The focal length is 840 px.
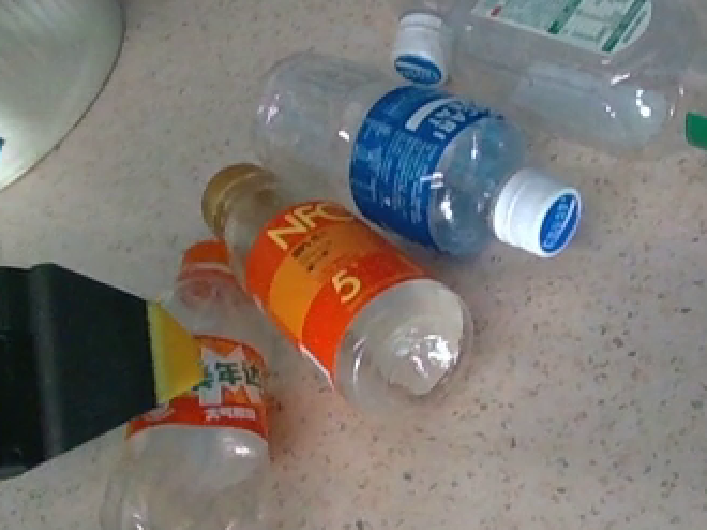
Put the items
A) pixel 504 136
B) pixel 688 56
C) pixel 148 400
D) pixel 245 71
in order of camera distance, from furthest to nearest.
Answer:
1. pixel 245 71
2. pixel 504 136
3. pixel 688 56
4. pixel 148 400

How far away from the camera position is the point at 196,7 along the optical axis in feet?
1.939

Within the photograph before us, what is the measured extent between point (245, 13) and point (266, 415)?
0.292 metres

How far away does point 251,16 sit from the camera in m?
0.555

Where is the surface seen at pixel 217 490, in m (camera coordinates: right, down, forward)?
(-0.050, 0.084, 0.317)

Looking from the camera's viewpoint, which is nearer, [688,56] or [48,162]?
[688,56]

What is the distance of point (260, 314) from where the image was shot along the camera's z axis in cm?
38.2

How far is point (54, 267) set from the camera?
270 mm

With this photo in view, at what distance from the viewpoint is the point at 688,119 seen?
1.010 ft

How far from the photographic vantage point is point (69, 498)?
405mm

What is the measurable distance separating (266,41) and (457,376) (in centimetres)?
28.0

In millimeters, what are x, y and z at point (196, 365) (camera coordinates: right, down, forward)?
(-55, 36, 308)

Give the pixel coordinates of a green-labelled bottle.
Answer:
(605, 50)

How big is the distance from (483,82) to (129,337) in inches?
7.26

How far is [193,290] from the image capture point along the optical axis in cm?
38.0

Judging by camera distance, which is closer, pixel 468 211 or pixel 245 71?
pixel 468 211

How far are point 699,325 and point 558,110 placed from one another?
106 millimetres

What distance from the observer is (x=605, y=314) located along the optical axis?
12.70 inches
